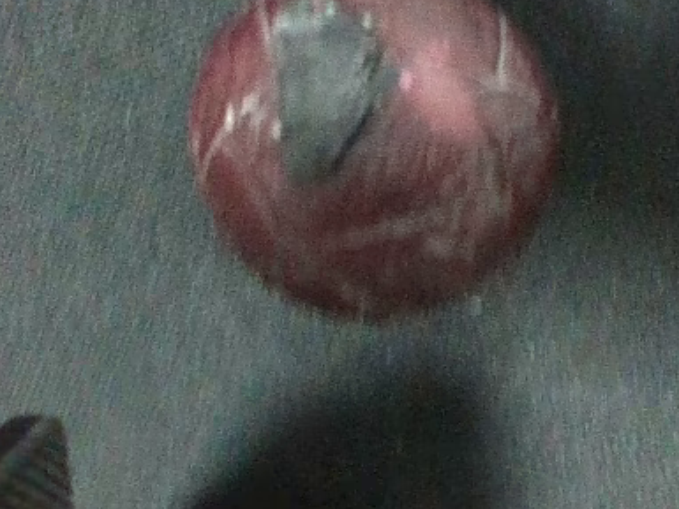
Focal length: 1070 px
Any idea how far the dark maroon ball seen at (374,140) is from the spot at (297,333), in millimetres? Approx. 67 millimetres
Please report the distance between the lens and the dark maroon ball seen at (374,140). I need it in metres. Approx. 0.142 metres
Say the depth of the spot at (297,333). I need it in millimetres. Approx. 200 millimetres
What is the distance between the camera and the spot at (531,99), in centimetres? Approx. 15.0 centimetres
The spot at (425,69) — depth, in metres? Approx. 0.143 metres
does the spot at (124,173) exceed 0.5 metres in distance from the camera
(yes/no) No
